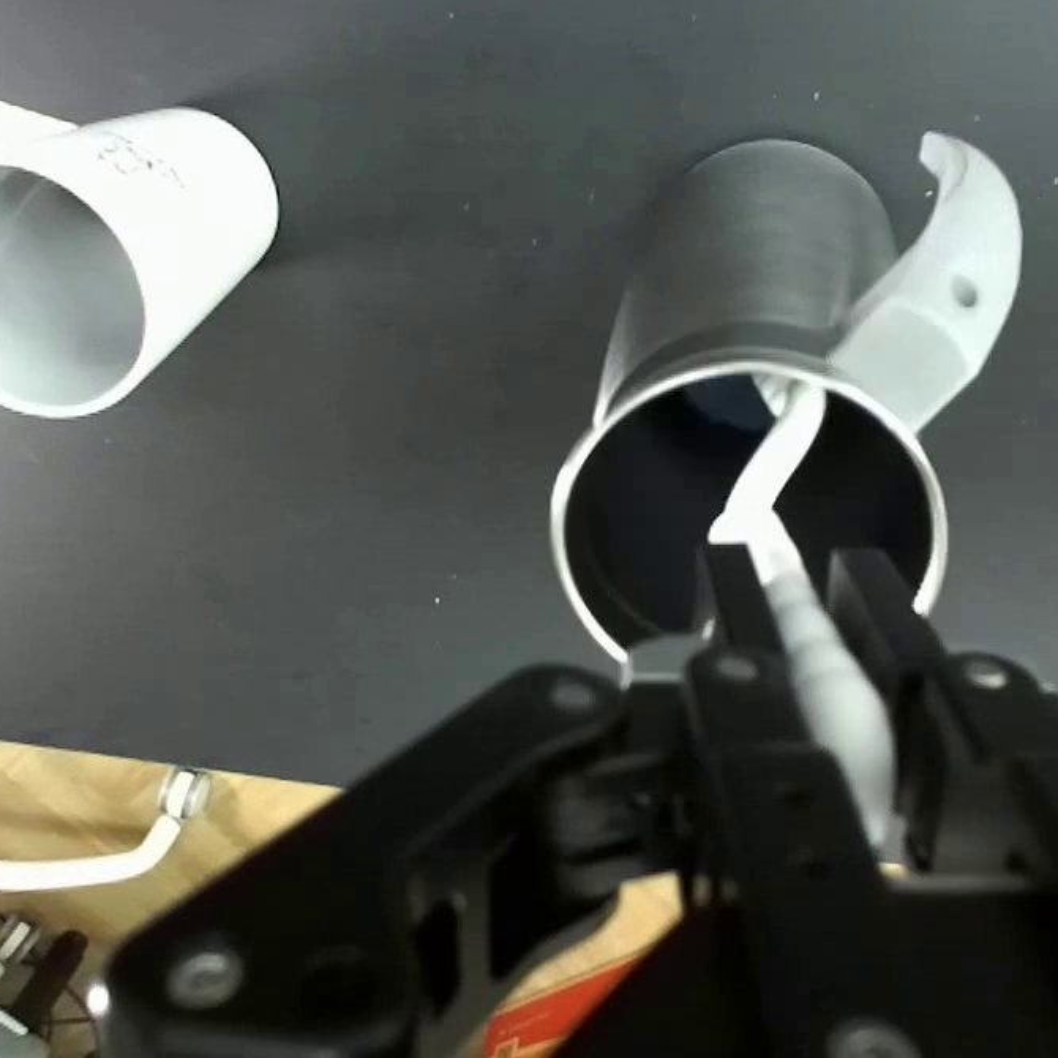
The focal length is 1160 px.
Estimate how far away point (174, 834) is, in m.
1.614
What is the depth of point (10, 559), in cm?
57.1
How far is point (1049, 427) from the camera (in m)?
0.472
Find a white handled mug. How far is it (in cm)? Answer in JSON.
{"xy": [81, 286], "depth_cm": 42.2}
